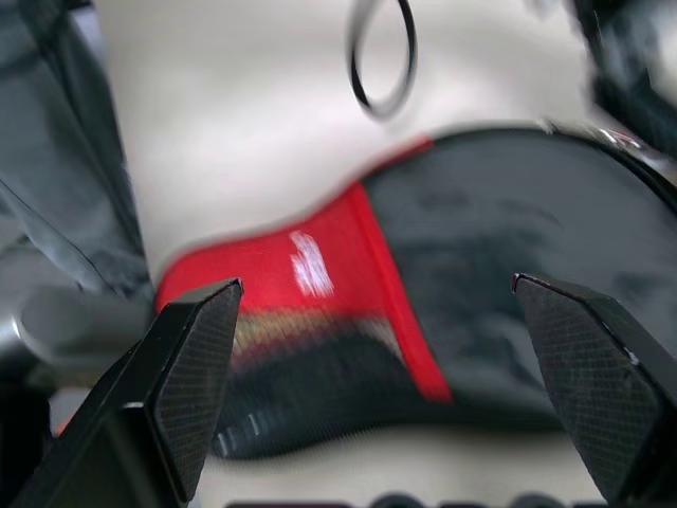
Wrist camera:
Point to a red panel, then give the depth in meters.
(307, 266), 0.222 m
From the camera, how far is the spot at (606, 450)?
~0.070 m
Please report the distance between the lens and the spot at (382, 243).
~0.215 m
